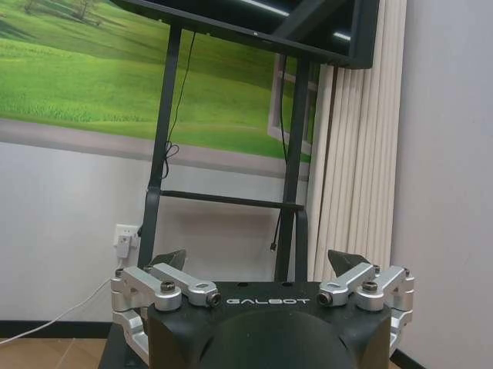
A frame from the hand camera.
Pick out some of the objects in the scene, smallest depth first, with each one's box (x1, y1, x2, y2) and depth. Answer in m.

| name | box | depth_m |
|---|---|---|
| black metal TV stand | [99, 24, 310, 369] | 0.883 |
| black flat screen TV | [112, 0, 379, 68] | 1.111 |
| white power adapter | [116, 235, 132, 259] | 1.124 |
| green landscape mural | [0, 0, 283, 158] | 1.134 |
| white wall socket | [112, 224, 139, 248] | 1.146 |
| black power cord | [162, 32, 196, 179] | 1.202 |
| beige curtain | [307, 0, 407, 281] | 1.227 |

